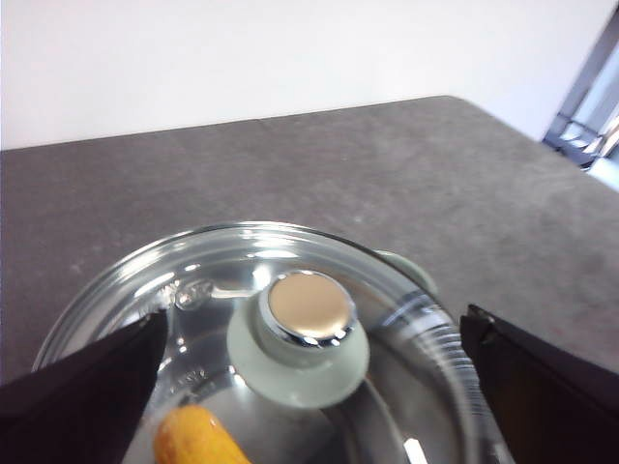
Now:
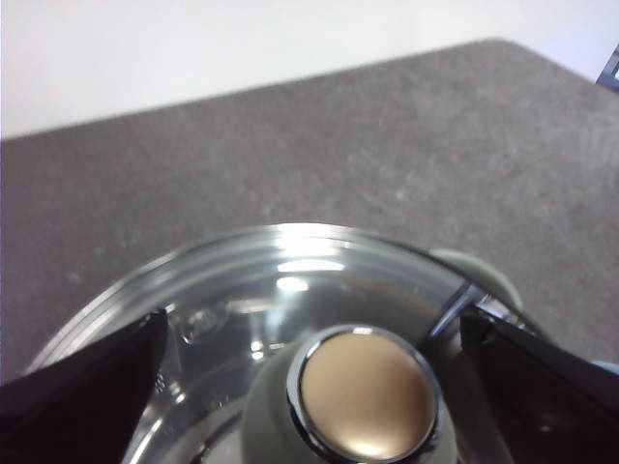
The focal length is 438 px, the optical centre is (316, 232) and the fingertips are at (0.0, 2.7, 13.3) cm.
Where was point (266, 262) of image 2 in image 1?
[245, 249]
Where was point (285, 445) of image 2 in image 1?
[262, 349]
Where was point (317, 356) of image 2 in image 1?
[279, 284]
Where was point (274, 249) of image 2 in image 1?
[252, 240]
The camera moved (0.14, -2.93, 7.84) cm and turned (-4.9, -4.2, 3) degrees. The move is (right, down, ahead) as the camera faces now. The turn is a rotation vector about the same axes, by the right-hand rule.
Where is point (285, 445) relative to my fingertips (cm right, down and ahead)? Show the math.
Same point in image 1: (262, 349)
Lens distortion: small
With the camera's turn undone = (262, 349) rotated by (4.9, 4.2, -3) degrees = (300, 311)
Disparity in y = 311 − 445 = -134 px
Pixels from centre = 311 − 232 = 79 px
Depth = (focal length × move down − pixels from centre × move ahead) ÷ disparity = (438 × (-2.93) − 79 × 7.84) ÷ (-134) = (-1283.34 − 619.36) ÷ (-134) = -1902.7 ÷ (-134) = 14.2 cm
Right of the camera = (x − centre x) × depth ÷ focal length = (285 − 316) × 14.2 ÷ 438 = -1.0 cm
Down from the camera = (y − centre y) × depth ÷ focal length = (445 − 232) × 14.2 ÷ 438 = 6.9 cm
From the fingertips = (right, down, depth) − fingertips = (-1.0, 6.9, 14.2) − (0.0, 2.7, 13.3) = (-1.0, 4.2, 0.9) cm
Between the fingers? no
